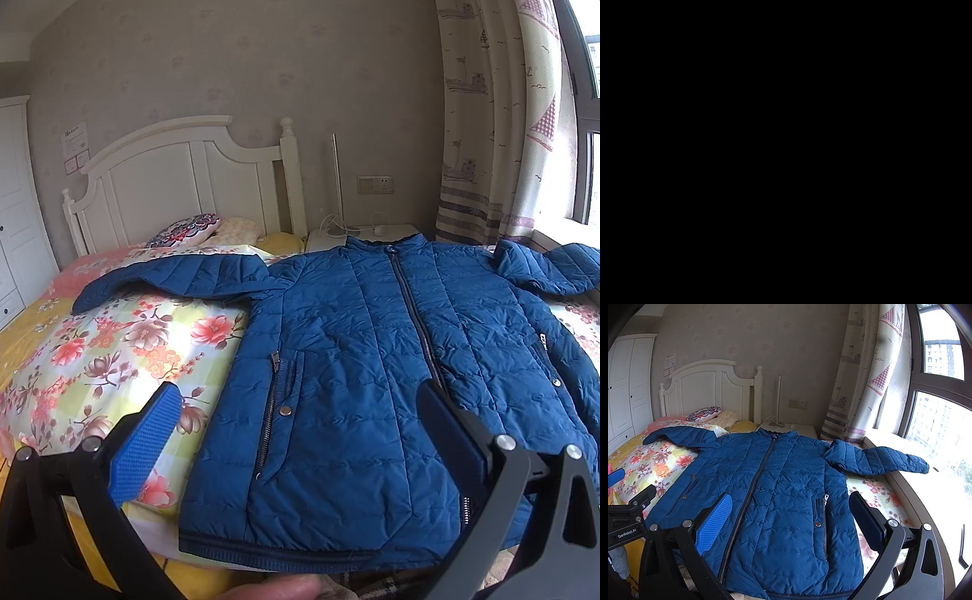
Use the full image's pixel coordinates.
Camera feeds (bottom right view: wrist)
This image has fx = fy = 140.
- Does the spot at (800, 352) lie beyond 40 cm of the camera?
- Yes.
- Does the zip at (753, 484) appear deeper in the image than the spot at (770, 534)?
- Yes.
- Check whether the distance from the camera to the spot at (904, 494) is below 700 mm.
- Yes.
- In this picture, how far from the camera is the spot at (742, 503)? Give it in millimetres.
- Around 291 mm.
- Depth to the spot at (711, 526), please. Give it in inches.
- Around 2.8 in.
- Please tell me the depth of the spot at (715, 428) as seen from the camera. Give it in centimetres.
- Around 66.6 cm.
